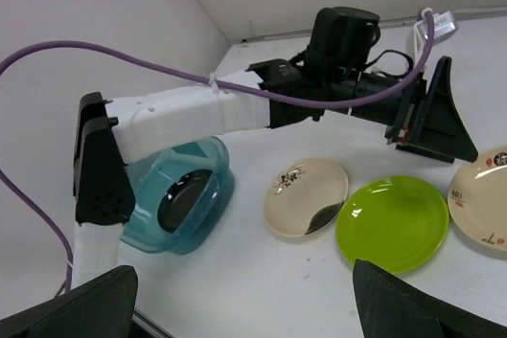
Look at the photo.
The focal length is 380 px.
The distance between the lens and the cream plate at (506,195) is 0.46 m.
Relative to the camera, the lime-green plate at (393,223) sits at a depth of 0.52 m.
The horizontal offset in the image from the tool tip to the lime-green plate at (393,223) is 0.19 m to the right.
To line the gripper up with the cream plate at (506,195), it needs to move 0.31 m to the right.
